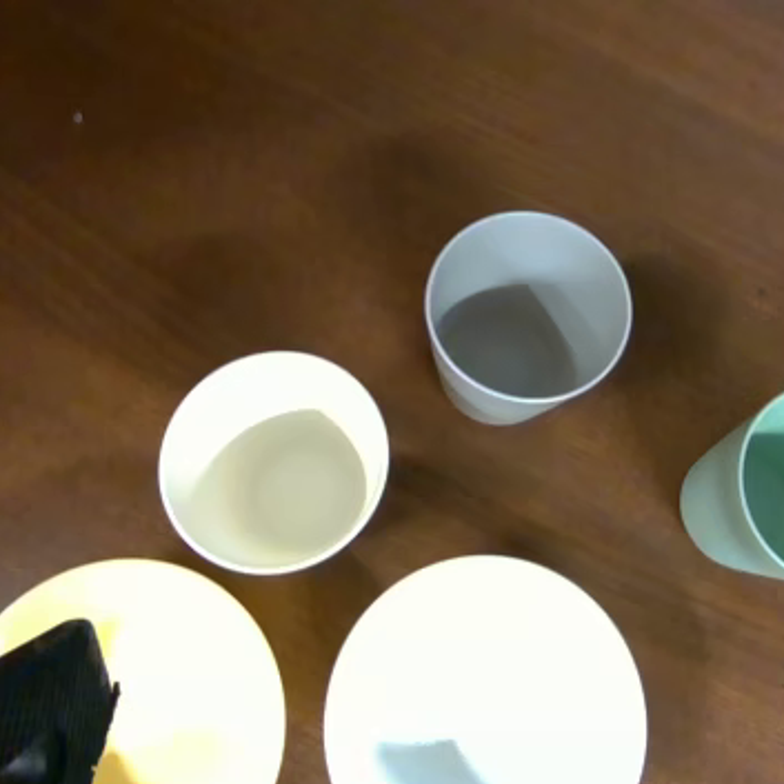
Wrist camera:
If you cut the photo in half but wanted to keep the white cup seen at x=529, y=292, which half would you keep, right or left?
Answer:
right
Does the white cup lie within pixel columns 0 to width / 2?
Answer:
no
